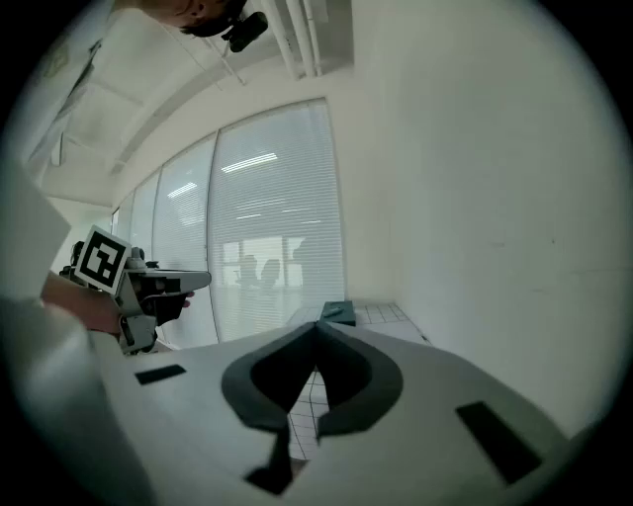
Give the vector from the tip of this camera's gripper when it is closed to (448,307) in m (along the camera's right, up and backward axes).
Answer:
(0.371, -0.102, -0.214)

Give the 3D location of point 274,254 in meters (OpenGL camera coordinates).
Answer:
(-0.273, -0.016, -0.935)

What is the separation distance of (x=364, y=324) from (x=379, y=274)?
312mm

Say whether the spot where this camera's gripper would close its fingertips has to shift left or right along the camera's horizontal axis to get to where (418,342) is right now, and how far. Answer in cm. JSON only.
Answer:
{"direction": "right", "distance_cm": 35.1}

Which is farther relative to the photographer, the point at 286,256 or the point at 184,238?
the point at 184,238

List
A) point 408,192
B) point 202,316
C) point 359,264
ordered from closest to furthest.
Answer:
point 408,192
point 359,264
point 202,316

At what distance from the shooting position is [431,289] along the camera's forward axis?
1.363 feet

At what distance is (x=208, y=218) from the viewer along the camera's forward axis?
1.020 m

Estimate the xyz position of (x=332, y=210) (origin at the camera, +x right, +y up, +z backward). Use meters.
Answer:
(0.094, 0.246, -0.873)

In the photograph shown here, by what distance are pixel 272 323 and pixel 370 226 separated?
0.882 m

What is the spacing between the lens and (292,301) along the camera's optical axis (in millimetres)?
913

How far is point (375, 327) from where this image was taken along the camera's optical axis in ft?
1.859

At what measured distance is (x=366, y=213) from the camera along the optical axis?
2.691 feet

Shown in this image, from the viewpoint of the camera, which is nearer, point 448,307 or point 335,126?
point 448,307

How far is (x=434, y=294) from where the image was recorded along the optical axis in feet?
1.299

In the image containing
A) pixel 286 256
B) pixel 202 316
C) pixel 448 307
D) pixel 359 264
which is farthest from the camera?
pixel 202 316

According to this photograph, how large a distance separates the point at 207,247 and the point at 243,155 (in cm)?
77.1

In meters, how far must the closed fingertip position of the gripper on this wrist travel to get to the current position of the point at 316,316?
0.704

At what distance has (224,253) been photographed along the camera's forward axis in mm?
996

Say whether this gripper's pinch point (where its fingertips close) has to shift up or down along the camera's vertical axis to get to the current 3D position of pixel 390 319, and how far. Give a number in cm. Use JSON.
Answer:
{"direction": "down", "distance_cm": 25.7}

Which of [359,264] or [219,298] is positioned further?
[219,298]

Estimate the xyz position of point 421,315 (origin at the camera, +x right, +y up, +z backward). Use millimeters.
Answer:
(396, -241, -472)

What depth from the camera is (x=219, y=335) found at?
1.013 metres

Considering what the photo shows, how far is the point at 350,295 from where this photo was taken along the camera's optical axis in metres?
0.835

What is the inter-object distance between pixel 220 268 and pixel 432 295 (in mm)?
1256

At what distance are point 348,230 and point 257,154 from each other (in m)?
0.869

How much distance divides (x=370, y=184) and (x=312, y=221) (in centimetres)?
41.8
